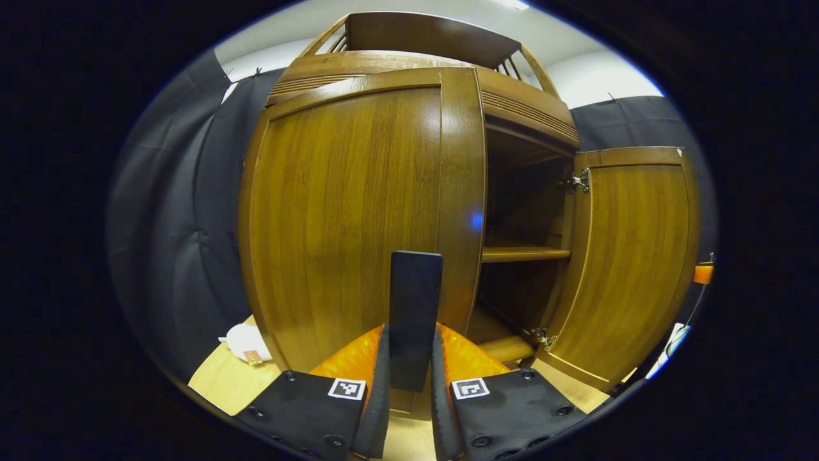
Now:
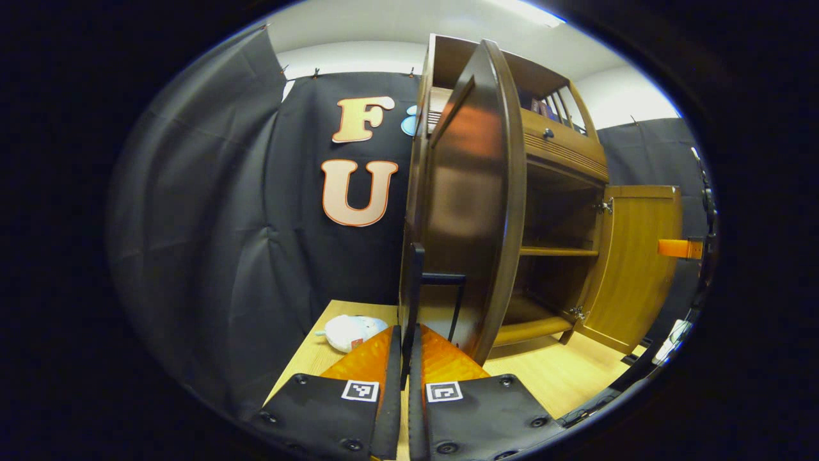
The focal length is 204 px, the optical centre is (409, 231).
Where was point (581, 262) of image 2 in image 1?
[547, 266]
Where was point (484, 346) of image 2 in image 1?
on the gripper
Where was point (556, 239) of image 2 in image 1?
[512, 233]
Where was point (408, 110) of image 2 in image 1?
hidden
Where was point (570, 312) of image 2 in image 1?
[531, 333]
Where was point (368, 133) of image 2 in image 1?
hidden
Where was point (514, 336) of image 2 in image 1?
hidden
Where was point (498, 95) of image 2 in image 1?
moved
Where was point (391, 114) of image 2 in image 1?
hidden
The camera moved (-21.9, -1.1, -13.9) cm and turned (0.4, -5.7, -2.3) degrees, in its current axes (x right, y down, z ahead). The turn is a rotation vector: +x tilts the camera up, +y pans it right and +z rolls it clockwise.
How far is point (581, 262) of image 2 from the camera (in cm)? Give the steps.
Same point in image 1: (547, 266)
Lens distortion: too large to triangulate
Depth ≈ 48.3 cm
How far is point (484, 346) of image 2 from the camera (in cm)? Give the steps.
Same point in image 1: it moves with the camera, so can't triangulate
Depth ≈ 11.4 cm
